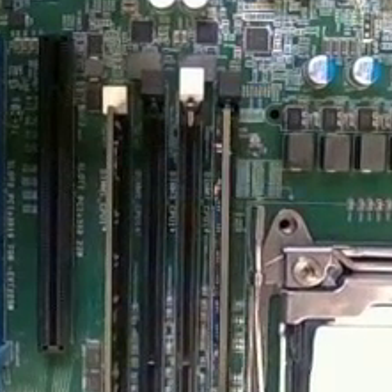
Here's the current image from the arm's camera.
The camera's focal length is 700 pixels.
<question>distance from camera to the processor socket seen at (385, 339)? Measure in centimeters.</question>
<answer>20.4 cm.</answer>
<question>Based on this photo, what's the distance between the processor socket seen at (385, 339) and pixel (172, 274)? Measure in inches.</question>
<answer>2.5 in.</answer>
